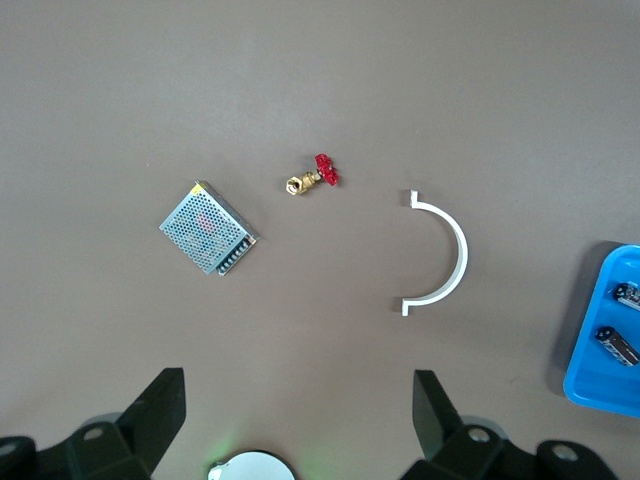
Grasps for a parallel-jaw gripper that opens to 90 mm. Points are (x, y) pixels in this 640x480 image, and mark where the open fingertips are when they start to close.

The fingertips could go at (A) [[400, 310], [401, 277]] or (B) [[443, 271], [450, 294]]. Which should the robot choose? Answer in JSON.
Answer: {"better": "B", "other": "off_balance"}

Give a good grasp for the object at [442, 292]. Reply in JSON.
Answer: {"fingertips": [[450, 255], [470, 256]]}

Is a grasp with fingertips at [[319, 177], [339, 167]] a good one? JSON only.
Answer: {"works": true}

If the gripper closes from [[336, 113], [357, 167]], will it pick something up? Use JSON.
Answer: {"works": false, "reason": "misses"}

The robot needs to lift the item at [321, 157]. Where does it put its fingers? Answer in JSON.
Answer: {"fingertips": [[316, 174], [339, 164]]}

